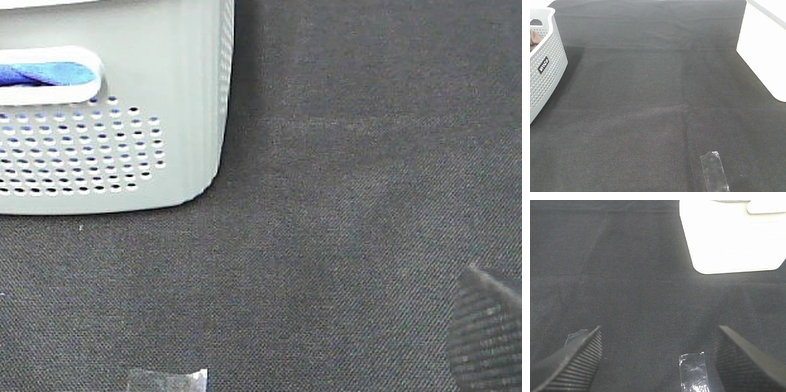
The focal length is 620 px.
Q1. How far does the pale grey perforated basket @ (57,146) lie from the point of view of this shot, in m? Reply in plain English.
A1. Seen from the camera, the pale grey perforated basket @ (57,146) lies at a depth of 0.355 meters.

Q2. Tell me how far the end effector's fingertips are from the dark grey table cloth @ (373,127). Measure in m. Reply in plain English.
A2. Distance from the claw tips to the dark grey table cloth @ (373,127) is estimated at 0.370 meters.

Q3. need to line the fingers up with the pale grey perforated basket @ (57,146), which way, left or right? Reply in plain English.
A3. To grasp the pale grey perforated basket @ (57,146), the jaws have to slide left.

